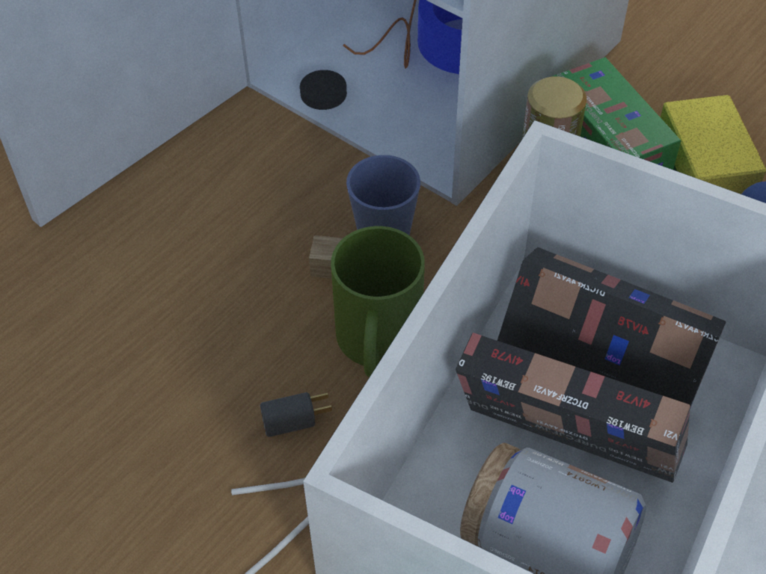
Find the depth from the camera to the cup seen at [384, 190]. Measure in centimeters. Roughly 108.0 cm
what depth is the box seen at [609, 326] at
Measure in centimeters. Roughly 93.9 cm
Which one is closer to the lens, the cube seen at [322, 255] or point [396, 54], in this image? The cube seen at [322, 255]
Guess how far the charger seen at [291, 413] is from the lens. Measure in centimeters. Roughly 94.4 cm
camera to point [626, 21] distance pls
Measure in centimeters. Roughly 128.6 cm
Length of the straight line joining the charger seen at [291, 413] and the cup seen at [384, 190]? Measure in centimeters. Roughly 25.1 cm
